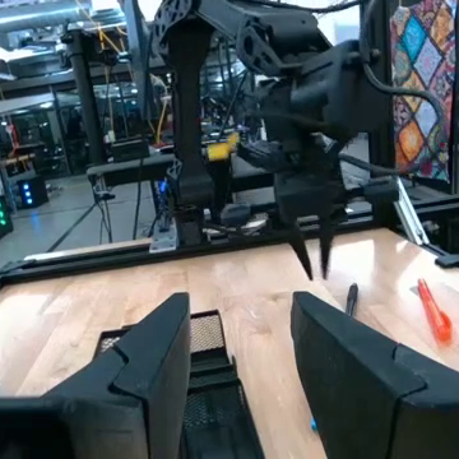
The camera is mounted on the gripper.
**does the tool need to go right to center on the orange pen**
yes

**i need the depth for the orange pen
Use centimetres. Roughly is fine.**
42 centimeters

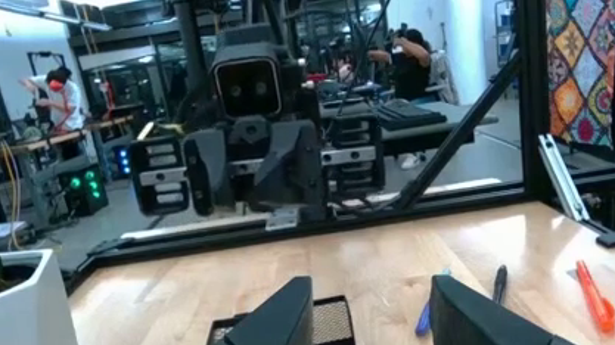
**does the tool need to go right to center on the orange pen at pixel (599, 305)**
yes

**i need the depth for the orange pen at pixel (599, 305)
Use centimetres. Roughly is fine.**
43 centimeters

